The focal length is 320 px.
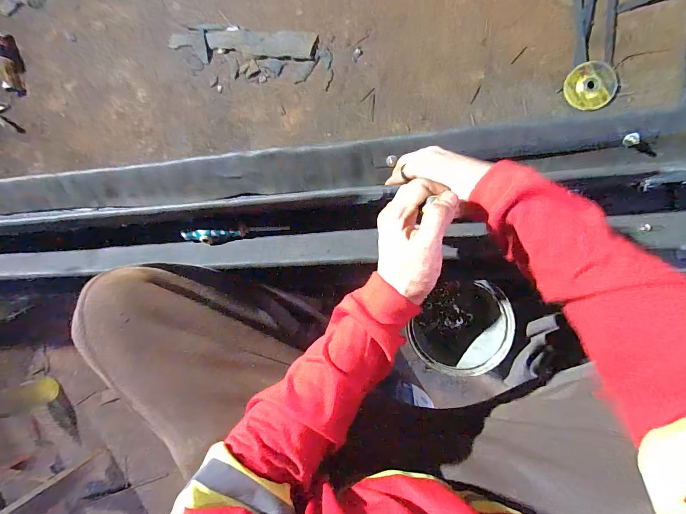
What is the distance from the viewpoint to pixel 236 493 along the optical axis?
23.8cm

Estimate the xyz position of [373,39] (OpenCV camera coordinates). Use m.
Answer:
(0.070, -0.496, 0.726)

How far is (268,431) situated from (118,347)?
18.3 centimetres

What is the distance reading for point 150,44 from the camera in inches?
31.38

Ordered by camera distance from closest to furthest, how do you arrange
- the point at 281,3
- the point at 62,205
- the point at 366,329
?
the point at 366,329 < the point at 62,205 < the point at 281,3

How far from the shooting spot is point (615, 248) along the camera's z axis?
24.6cm

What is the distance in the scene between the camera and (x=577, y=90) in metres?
0.65

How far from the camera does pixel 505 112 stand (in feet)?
2.19

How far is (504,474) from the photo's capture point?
323mm

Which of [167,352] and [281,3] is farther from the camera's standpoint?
[281,3]

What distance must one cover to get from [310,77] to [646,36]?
693 mm

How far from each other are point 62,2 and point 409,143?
41.25 inches

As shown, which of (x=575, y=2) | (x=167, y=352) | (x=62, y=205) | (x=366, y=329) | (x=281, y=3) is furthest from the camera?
(x=281, y=3)

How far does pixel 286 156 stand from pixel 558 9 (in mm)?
674

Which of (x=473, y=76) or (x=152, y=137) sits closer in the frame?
(x=473, y=76)

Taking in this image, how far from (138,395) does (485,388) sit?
2.065 feet

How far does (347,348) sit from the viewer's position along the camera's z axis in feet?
0.92

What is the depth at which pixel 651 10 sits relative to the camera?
0.64m

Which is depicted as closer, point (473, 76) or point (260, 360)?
point (260, 360)

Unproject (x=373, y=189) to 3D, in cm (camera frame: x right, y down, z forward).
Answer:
(3.7, -8.2, 38.9)

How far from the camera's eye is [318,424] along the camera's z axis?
266mm

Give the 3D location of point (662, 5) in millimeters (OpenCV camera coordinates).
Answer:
(630, -496, 628)

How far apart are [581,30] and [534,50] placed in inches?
3.48
